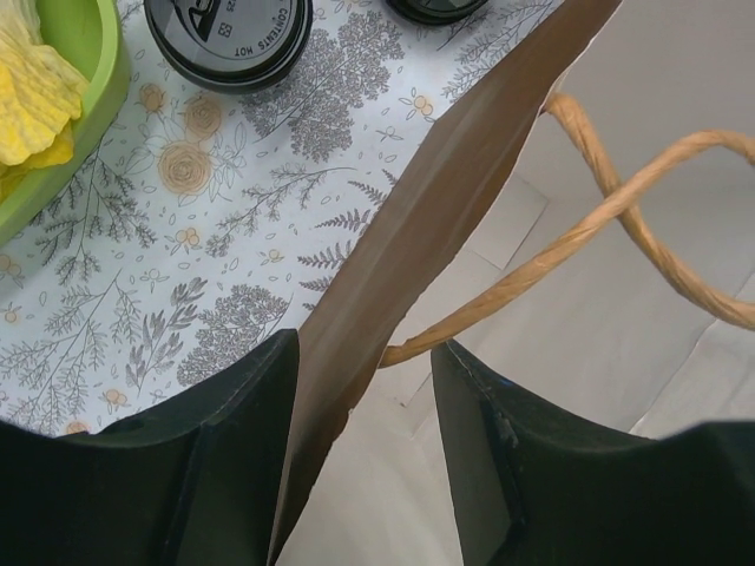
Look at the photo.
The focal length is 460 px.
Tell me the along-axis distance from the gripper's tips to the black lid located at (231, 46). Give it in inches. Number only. 6.9
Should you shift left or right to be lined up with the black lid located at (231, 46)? left
